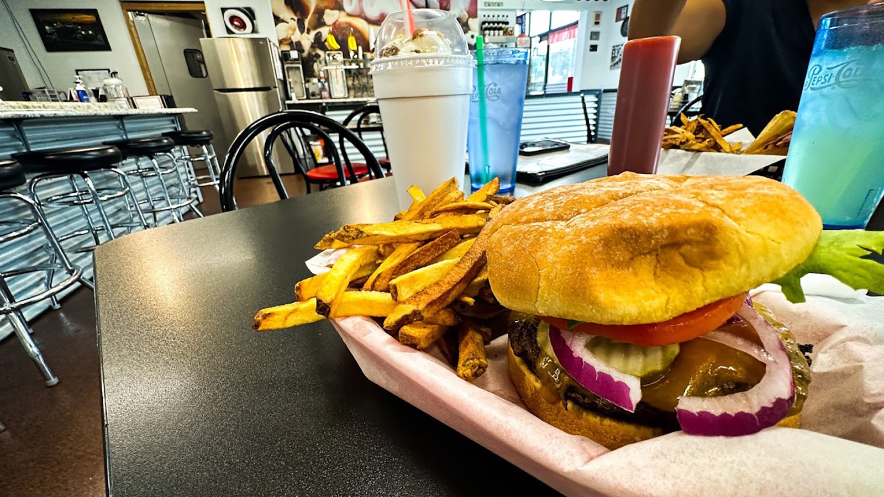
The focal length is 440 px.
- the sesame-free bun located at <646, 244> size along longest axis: 123 mm
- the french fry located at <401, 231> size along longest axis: 87 mm
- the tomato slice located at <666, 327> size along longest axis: 75 mm
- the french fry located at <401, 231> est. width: 11 mm
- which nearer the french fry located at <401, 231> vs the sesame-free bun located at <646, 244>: The sesame-free bun
